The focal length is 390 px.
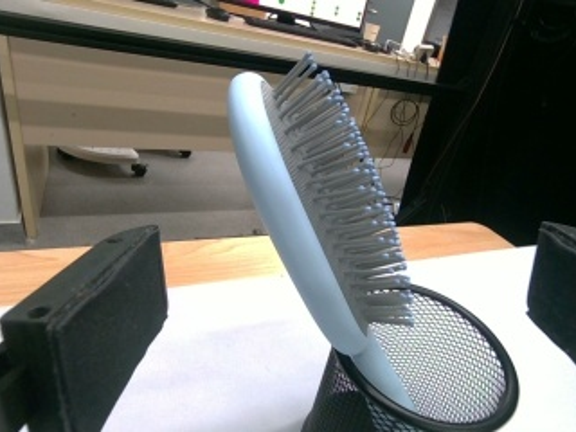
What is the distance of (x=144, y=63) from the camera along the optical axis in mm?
1175

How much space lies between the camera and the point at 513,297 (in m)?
0.41

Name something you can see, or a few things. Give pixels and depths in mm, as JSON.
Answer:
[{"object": "hairbrush", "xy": [303, 189], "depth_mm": 122}, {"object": "cup", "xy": [438, 378], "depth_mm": 207}]

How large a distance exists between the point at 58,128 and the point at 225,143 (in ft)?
1.68

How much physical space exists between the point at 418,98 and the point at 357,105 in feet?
0.95

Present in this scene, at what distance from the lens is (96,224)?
4.726 ft

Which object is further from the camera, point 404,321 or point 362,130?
point 362,130

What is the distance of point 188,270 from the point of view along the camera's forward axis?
1.241ft

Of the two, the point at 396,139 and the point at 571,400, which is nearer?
the point at 571,400

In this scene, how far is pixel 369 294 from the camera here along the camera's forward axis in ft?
0.46

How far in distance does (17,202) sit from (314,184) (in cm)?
138.2

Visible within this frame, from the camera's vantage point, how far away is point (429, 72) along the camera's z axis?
1.52 m

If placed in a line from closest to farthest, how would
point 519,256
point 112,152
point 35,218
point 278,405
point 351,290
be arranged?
point 351,290, point 278,405, point 519,256, point 35,218, point 112,152

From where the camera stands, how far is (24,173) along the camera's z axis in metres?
1.20

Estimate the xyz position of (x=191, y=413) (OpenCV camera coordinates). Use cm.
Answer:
(-5.7, 11.8, 23.6)

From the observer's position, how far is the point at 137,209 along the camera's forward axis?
1.57 meters

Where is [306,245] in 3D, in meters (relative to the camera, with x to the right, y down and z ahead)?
(0.006, 0.009, 0.125)

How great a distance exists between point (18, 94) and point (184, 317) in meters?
1.12
